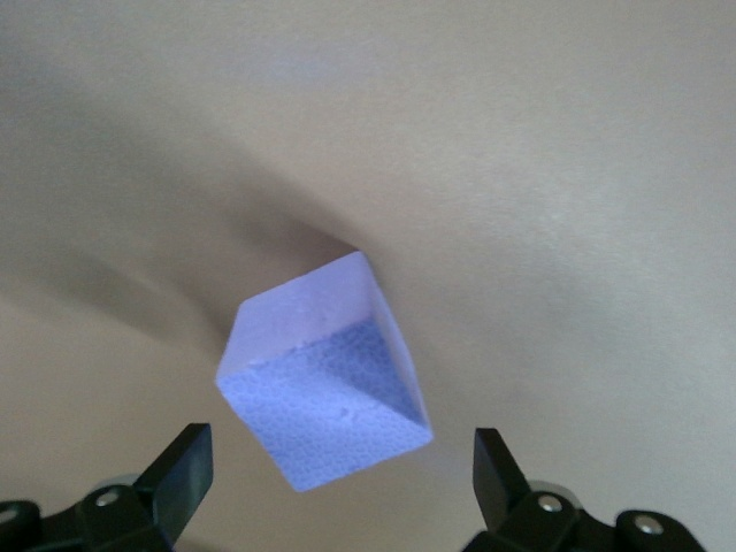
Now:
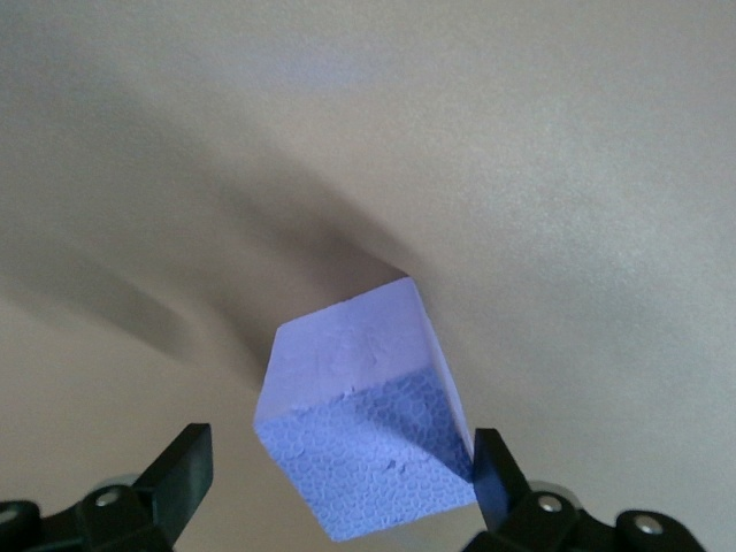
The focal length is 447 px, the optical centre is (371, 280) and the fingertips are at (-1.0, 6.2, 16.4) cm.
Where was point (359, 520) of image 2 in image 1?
[319, 469]
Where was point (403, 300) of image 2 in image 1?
[352, 269]
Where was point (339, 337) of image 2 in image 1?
[295, 304]
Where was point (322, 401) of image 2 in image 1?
[277, 355]
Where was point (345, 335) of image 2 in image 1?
[300, 302]
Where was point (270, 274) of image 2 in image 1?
[234, 258]
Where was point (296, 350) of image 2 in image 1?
[256, 318]
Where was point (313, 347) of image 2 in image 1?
[271, 315]
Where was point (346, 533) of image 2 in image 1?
[308, 482]
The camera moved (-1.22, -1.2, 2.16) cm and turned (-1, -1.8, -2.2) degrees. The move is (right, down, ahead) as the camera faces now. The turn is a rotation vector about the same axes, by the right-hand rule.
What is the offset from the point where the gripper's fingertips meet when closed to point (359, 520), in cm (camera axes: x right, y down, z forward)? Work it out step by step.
Match in image 1: (319, 469)
Lens distortion: small
Corrected for the turn = (319, 469) rotated by (1, 1.8, 2.2) degrees = (327, 457)
Disparity in y = 457 - 520 = -63 px
Pixels from centre = 457 - 280 = 177 px
Depth = (focal length * move down - pixels from centre * move ahead) / disparity = (447 * (-1.2) - 177 * 2.16) / (-63) = (-536.4 - 382.32) / (-63) = -918.72 / (-63) = 14.6 cm
Right of the camera = (x - centre x) * depth / focal length = (359 - 371) * 14.6 / 447 = -0.4 cm
Down from the camera = (y - centre y) * depth / focal length = (520 - 280) * 14.6 / 447 = 7.8 cm
Offset = (right, down, depth) - fingertips = (-0.4, 7.8, 14.6) - (-1.0, 6.2, 16.4) = (0.6, 1.6, -1.8) cm
Between the fingers? maybe
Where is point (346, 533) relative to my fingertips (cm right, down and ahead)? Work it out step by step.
Match in image 1: (308, 482)
Lens distortion: small
Corrected for the turn = (308, 482) rotated by (1, 1.8, 2.2) degrees = (315, 470)
Disparity in y = 470 - 533 = -63 px
Pixels from centre = 470 - 280 = 190 px
Depth = (focal length * move down - pixels from centre * move ahead) / disparity = (447 * (-1.2) - 190 * 2.16) / (-63) = (-536.4 - 410.4) / (-63) = -946.8 / (-63) = 15.0 cm
Right of the camera = (x - centre x) * depth / focal length = (346 - 371) * 15.0 / 447 = -0.8 cm
Down from the camera = (y - centre y) * depth / focal length = (533 - 280) * 15.0 / 447 = 8.5 cm
Offset = (right, down, depth) - fingertips = (-0.8, 8.5, 15.0) - (-1.0, 6.2, 16.4) = (0.2, 2.3, -1.4) cm
Between the fingers? no
